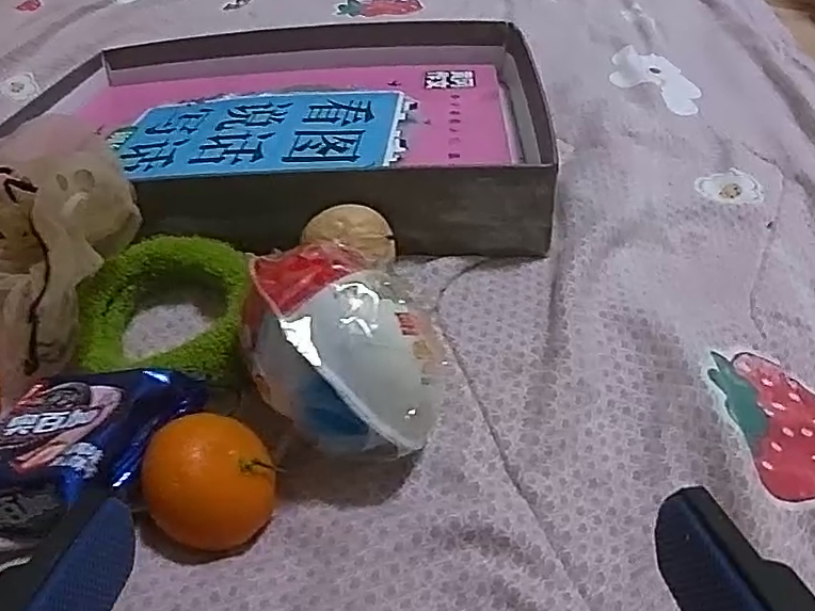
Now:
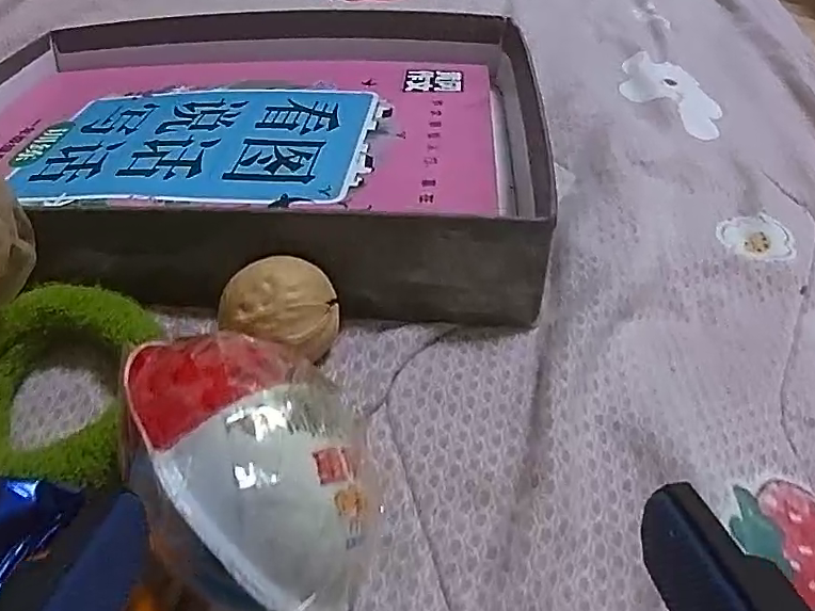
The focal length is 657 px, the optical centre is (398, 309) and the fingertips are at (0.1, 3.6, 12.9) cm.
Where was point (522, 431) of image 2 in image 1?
[543, 323]
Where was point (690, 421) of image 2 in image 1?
[675, 311]
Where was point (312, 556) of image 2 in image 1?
[398, 386]
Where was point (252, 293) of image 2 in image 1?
[328, 230]
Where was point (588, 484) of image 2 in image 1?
[598, 358]
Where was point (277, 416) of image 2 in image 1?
[369, 289]
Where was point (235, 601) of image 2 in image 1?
[340, 429]
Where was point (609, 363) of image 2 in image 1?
[608, 276]
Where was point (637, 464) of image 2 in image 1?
[634, 342]
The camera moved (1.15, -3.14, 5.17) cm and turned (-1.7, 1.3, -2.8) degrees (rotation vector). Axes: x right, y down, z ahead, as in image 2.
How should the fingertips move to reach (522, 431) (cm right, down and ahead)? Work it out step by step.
In image 1: (543, 323)
Lens distortion: small
Corrected for the turn = (543, 323) rotated by (1.7, -1.3, 2.8) degrees = (527, 310)
Shift in y = 310 − 431 = -121 px
Pixels from centre = 310 − 309 = 1 px
Depth = (focal length × move down − pixels from centre × move ahead) ÷ shift = (657 × (-3.14) − 1 × 5.17) ÷ (-121) = (-2062.98 − 5.17) ÷ (-121) = -2068.15 ÷ (-121) = 17.1 cm
Right of the camera = (x − centre x) × depth ÷ focal length = (522 − 398) × 17.1 ÷ 657 = 3.2 cm
Down from the camera = (y − centre y) × depth ÷ focal length = (431 − 309) × 17.1 ÷ 657 = 3.2 cm
Offset = (right, down, depth) − fingertips = (3.2, 3.2, 17.1) − (0.1, 3.6, 12.9) = (3.1, -0.4, 4.2) cm
Would closing now pinch that exact spot? no
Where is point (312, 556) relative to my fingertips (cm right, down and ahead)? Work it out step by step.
In image 1: (398, 386)
Lens distortion: small
Corrected for the turn = (398, 386) rotated by (1.7, -1.3, 2.8) degrees = (380, 366)
Shift in y = 366 − 556 = -190 px
Pixels from centre = 366 − 309 = 57 px
Depth = (focal length × move down − pixels from centre × move ahead) ÷ shift = (657 × (-3.14) − 57 × 5.17) ÷ (-190) = (-2062.98 − 294.69) ÷ (-190) = -2357.67 ÷ (-190) = 12.4 cm
Right of the camera ≈ -1.7 cm
Down from the camera ≈ 4.9 cm
Offset = (right, down, depth) − fingertips = (-1.7, 4.9, 12.4) − (0.1, 3.6, 12.9) = (-1.8, 1.3, -0.5) cm
Would closing now pinch that exact spot? maybe
